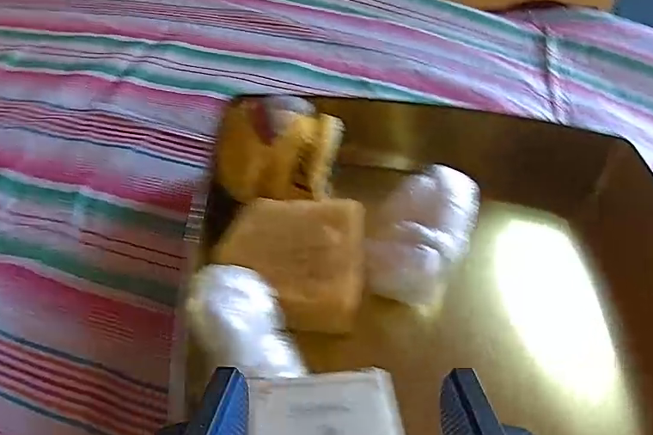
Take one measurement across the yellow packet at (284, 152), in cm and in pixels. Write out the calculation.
Physical span ~ 6.5 cm
Edges: (215, 152), (338, 152)
Apparent span = 338 - 215 = 123 px
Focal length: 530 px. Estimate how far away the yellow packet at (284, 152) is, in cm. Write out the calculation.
Depth = focal length * physical span / apparent span = 530 * 6.5 / 123 = 28.0 cm
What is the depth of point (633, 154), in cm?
31.9
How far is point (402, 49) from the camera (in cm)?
45.4
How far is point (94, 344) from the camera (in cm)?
23.4
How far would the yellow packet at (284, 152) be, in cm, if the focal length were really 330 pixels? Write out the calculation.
Depth = focal length * physical span / apparent span = 330 * 6.5 / 123 = 17.4 cm
